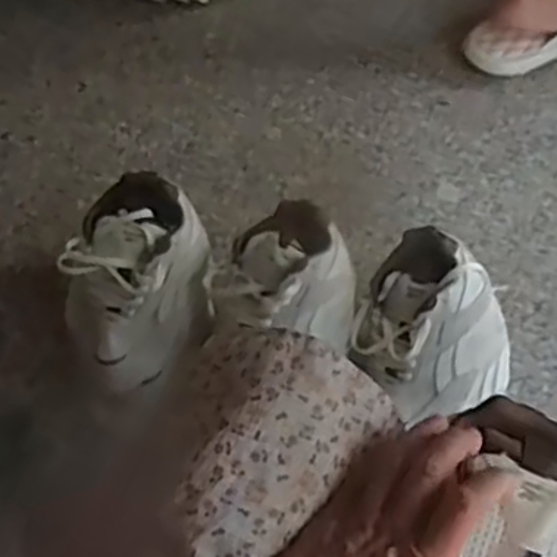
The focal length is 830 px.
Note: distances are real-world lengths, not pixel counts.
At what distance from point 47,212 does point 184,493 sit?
0.716m

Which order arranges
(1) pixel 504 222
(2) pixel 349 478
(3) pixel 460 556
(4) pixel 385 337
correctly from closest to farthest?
(3) pixel 460 556 < (2) pixel 349 478 < (4) pixel 385 337 < (1) pixel 504 222

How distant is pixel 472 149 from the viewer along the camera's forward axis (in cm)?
115.8

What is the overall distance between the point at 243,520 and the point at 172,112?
829mm

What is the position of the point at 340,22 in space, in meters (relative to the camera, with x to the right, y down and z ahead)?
(0.099, -0.406, 1.279)

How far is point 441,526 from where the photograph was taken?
1.431ft

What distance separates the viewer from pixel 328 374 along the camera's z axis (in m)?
0.493

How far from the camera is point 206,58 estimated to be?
4.034 feet

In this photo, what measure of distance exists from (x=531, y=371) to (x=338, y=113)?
17.41 inches

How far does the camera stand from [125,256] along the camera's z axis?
87.5 centimetres

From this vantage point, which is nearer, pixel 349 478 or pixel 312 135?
pixel 349 478

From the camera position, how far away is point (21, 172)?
1.118m

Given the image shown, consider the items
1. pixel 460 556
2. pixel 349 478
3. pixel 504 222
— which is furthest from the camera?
pixel 504 222

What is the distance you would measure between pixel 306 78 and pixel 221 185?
224mm

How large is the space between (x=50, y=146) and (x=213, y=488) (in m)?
0.786

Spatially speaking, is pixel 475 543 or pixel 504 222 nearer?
pixel 475 543

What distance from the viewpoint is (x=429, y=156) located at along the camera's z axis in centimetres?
114.6

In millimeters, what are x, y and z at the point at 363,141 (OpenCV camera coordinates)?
(121, -193, 1157)

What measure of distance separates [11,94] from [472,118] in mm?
672

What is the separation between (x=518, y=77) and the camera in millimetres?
1223

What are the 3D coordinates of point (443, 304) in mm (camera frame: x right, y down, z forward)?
(165, 25, 840)

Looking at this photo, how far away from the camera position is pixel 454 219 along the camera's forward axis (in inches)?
43.06

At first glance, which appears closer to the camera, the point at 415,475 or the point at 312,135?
the point at 415,475
